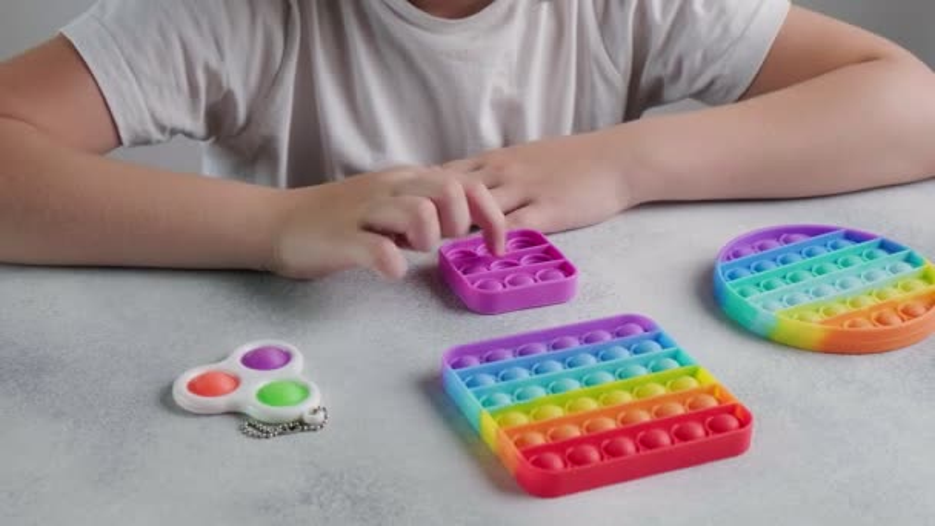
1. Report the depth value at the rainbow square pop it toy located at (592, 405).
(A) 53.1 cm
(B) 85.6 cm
(B)
